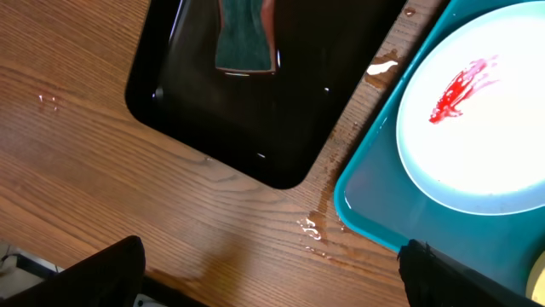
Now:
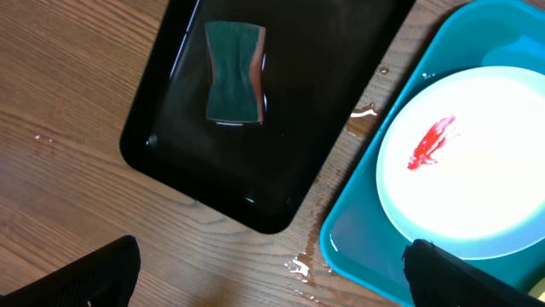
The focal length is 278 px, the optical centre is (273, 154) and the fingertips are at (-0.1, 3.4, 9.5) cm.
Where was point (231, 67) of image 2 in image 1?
[241, 9]
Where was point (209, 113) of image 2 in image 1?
[218, 62]
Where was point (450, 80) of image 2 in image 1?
[486, 20]
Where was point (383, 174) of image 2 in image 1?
[403, 128]
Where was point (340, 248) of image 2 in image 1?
[354, 206]
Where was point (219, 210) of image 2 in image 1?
[230, 165]
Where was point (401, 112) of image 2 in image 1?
[427, 58]
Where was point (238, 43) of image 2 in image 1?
out of view
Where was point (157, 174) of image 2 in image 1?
[165, 129]
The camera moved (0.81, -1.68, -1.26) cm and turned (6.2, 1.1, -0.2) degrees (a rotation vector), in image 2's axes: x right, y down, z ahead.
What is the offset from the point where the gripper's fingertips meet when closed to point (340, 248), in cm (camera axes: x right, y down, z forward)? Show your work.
Match in image 1: (354, 206)
Lens distortion: small
Corrected for the turn = (354, 206) rotated by (-6.2, -1.1, 0.2) degrees = (350, 238)
Disparity in x = 350 - 340 = 10 px
Pixels from centre = 350 - 273 = 77 px
Depth = (focal length × move right - pixels from centre × move ahead) / disparity = (278 × 0.81 - 77 × (-1.26)) / 10 = (225.18 - (-97.02)) / 10 = 322.2 / 10 = 32.2 cm
Right of the camera = (x - centre x) × depth / focal length = (340 - 273) × 32.2 / 278 = 7.8 cm
Down from the camera = (y - centre y) × depth / focal length = (248 - 154) × 32.2 / 278 = 10.9 cm
Offset = (right, down, depth) - fingertips = (7.8, 10.9, 32.2) - (-0.1, 3.4, 9.5) = (7.9, 7.5, 22.7) cm
Between the fingers? no
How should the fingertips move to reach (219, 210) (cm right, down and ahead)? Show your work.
Match in image 1: (230, 165)
Lens distortion: small
Corrected for the turn = (230, 165) rotated by (-6.2, -1.1, 0.2) degrees = (224, 195)
Disparity in y = 195 - 210 = -15 px
Pixels from centre = 195 - 154 = 41 px
Depth = (focal length × move down - pixels from centre × move ahead) / disparity = (278 × (-1.68) - 41 × (-1.26)) / (-15) = (-467.04 - (-51.66)) / (-15) = -415.38 / (-15) = 27.7 cm
Right of the camera = (x - centre x) × depth / focal length = (219 - 273) × 27.7 / 278 = -5.4 cm
Down from the camera = (y - centre y) × depth / focal length = (210 - 154) × 27.7 / 278 = 5.6 cm
Offset = (right, down, depth) - fingertips = (-5.4, 5.6, 27.7) - (-0.1, 3.4, 9.5) = (-5.3, 2.2, 18.2) cm
Between the fingers? no
